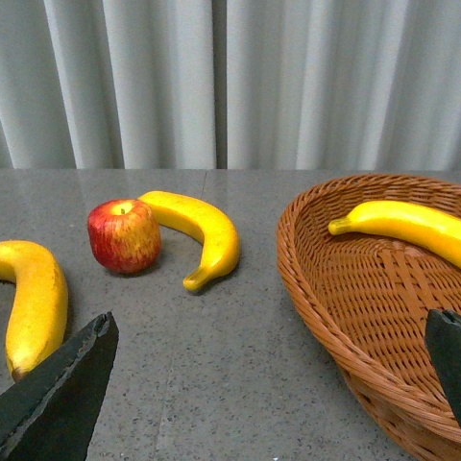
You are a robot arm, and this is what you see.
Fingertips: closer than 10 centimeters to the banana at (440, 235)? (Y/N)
N

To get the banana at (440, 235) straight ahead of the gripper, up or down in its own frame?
down

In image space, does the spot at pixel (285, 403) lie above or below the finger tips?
below

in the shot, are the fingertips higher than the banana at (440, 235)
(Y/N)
N

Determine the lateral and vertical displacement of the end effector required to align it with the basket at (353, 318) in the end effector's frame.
right by 9.3 centimeters, then down by 14.3 centimeters

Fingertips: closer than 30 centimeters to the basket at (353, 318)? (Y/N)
Y

